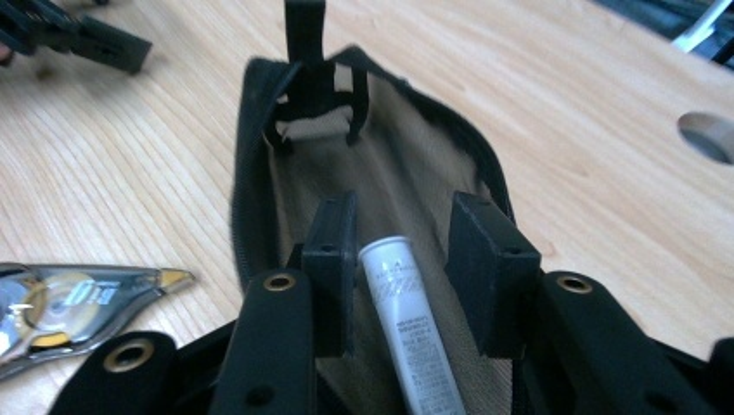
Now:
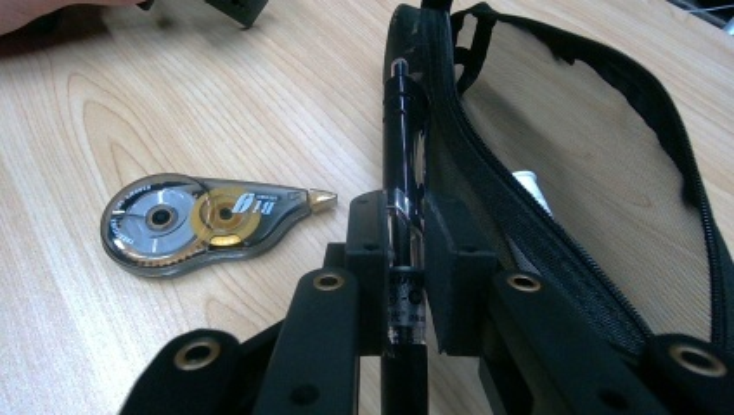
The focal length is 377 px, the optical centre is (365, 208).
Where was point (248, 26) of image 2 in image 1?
[134, 72]
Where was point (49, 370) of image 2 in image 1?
out of view
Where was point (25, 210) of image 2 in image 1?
out of view
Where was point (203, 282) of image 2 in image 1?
[31, 387]
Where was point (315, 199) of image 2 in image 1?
[166, 281]
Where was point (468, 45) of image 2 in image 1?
[350, 89]
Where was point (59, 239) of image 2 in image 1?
out of view
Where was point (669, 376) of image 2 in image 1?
on the gripper
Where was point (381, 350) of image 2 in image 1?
on the gripper
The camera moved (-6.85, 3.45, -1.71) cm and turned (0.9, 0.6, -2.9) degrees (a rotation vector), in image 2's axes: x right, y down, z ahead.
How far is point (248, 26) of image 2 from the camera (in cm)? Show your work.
Match in image 1: (134, 72)
Lens distortion: small
With the camera's turn undone = (134, 72) rotated by (-0.9, -0.6, 2.9) degrees = (137, 66)
Parallax in x = 137 - 248 = -111 px
Pixels from centre = 137 - 365 = -228 px
Depth = (focal length * move right - pixels from centre * move ahead) / parallax = (377 * (-6.85) - (-228) * (-1.71)) / (-111) = (-2582.45 - 389.88) / (-111) = -2972.33 / (-111) = 26.8 cm
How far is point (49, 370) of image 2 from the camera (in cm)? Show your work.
Match in image 1: out of view, so can't triangulate
Depth by eye ~ 14.1 cm
